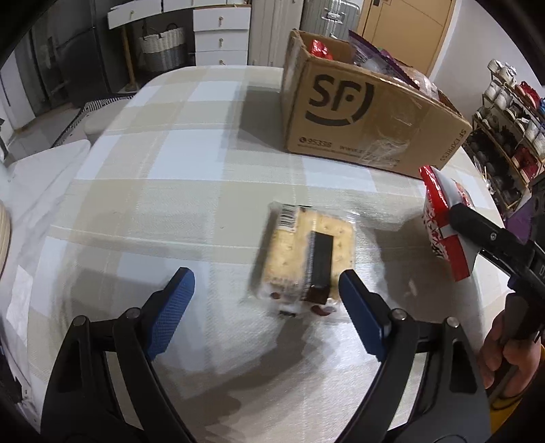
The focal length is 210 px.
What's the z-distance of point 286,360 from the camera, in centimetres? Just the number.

12.6

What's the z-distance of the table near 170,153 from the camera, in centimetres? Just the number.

22.2

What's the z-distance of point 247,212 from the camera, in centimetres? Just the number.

19.1

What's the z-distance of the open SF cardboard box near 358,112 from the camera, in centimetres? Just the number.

17.5

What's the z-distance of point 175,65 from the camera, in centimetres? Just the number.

132.2

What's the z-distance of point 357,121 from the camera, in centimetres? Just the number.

18.3

